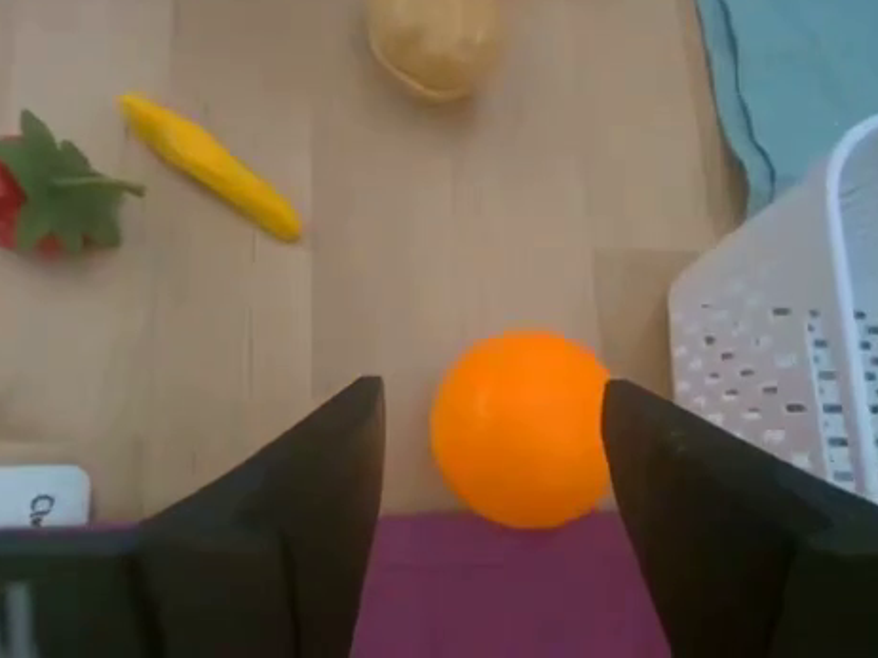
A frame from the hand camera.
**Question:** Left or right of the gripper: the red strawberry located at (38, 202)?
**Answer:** Left

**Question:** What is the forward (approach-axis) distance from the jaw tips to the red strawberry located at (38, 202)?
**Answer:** Approx. 67 millimeters

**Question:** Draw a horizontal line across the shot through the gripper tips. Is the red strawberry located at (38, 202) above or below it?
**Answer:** Above

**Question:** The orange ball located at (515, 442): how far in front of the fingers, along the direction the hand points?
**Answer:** Approx. 36 millimeters

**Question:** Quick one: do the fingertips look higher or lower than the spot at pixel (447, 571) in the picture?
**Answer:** Higher

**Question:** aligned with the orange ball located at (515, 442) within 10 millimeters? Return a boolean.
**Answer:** False

